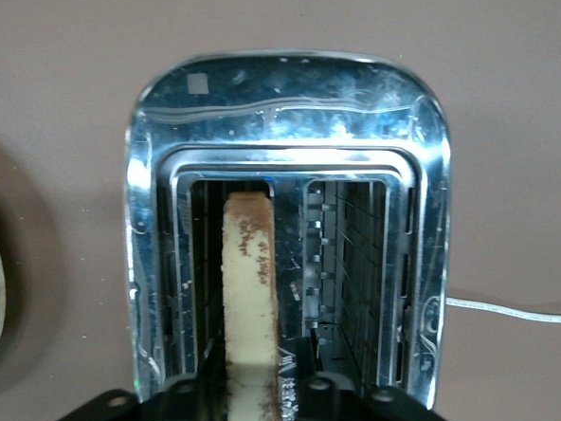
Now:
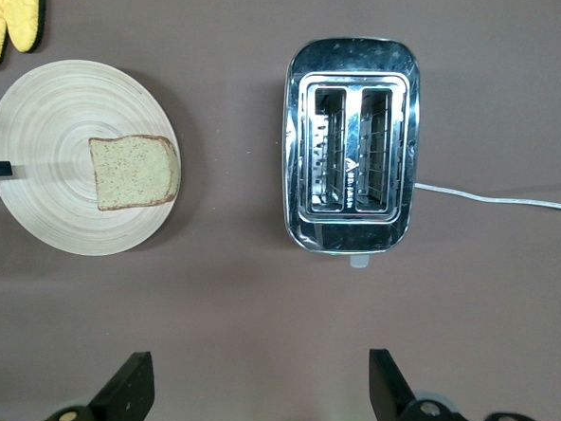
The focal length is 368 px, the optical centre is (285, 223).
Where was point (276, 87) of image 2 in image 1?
hidden
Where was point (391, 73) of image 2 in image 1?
[382, 143]
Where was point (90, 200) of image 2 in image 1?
out of view
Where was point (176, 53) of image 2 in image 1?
[2, 79]
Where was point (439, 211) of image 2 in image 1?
[460, 337]
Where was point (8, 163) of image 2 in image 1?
out of view
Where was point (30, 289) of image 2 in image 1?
out of view
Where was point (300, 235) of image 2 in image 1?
out of view
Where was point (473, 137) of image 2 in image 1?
[516, 217]
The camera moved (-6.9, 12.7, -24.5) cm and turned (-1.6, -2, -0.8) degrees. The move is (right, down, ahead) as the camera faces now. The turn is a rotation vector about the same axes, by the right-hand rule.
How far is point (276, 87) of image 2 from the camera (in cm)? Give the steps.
In image 1: hidden, so can't triangulate
Depth by eye ≈ 58.0 cm
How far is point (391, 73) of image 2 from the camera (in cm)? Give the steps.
In image 1: (382, 143)
Lens distortion: small
Corrected for the turn = (382, 143) rotated by (1.6, 2, 0.8) degrees = (398, 133)
Parallax in y = 133 − 73 = 60 px
Pixels from centre = 133 − 223 = -90 px
Depth = (focal length × move down − pixels from centre × move ahead) / parallax = (368 × 12.7 − (-90) × (-24.5)) / 60 = (4673.6 − 2205) / 60 = 2468.6 / 60 = 41.1 cm
